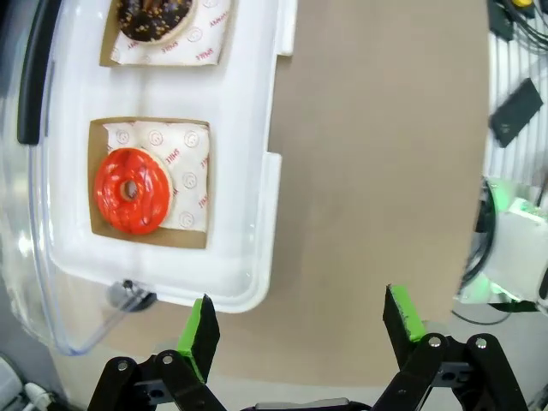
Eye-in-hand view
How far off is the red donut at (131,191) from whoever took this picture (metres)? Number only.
0.313
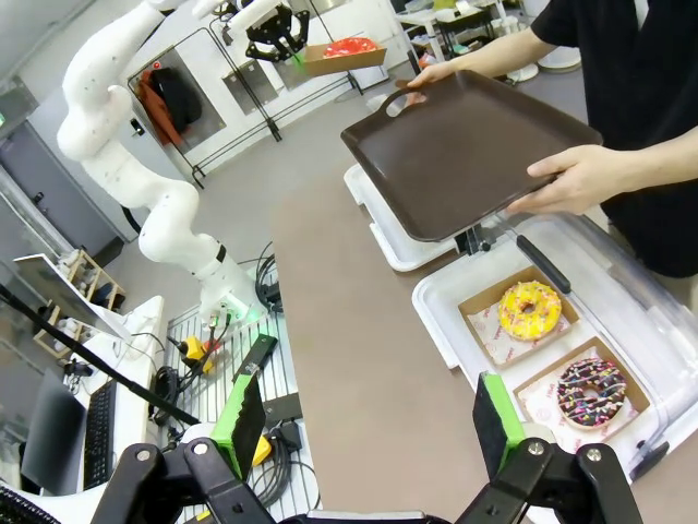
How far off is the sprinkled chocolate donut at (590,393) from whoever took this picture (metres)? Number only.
0.411
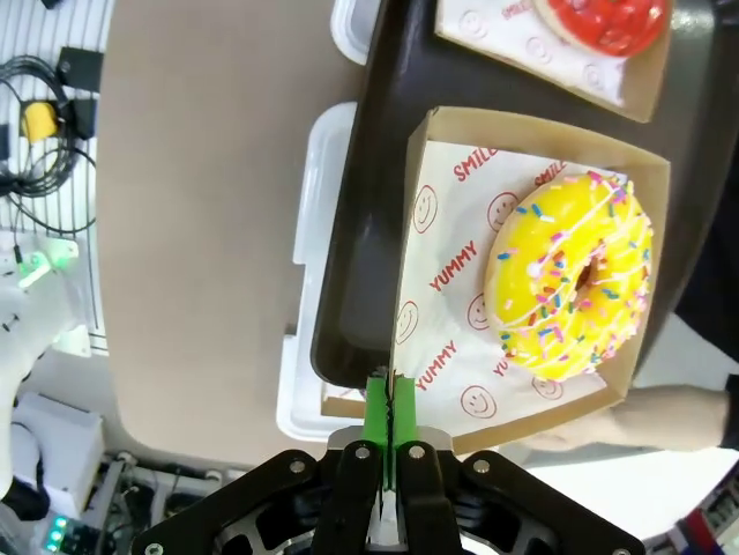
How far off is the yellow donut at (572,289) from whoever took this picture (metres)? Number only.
0.150
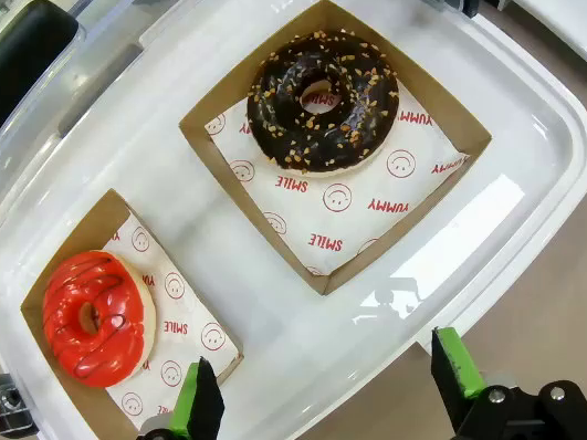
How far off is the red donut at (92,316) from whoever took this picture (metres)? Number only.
0.251
